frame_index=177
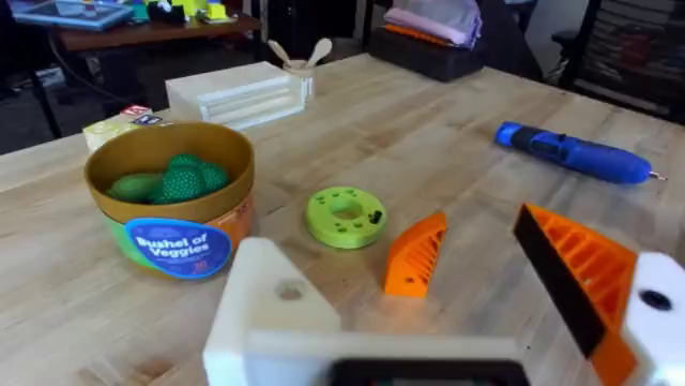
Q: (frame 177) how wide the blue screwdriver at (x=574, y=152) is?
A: approximately 44 mm
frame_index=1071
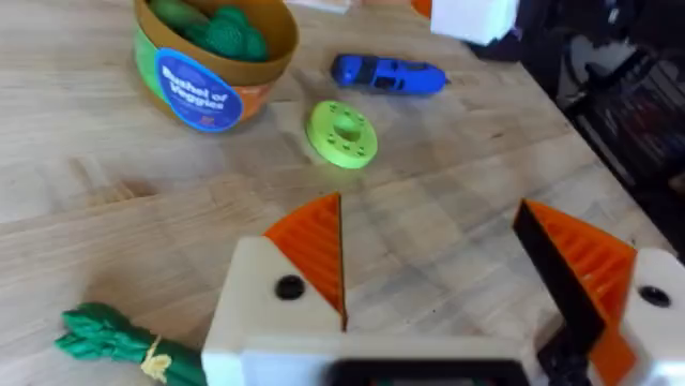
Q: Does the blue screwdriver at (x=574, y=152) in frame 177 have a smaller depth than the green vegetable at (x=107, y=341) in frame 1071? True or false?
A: false
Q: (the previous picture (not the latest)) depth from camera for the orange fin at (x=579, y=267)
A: approximately 132 mm
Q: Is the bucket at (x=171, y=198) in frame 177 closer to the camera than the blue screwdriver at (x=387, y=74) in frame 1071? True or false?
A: true
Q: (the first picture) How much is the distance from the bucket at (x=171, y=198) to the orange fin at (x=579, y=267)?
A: approximately 271 mm
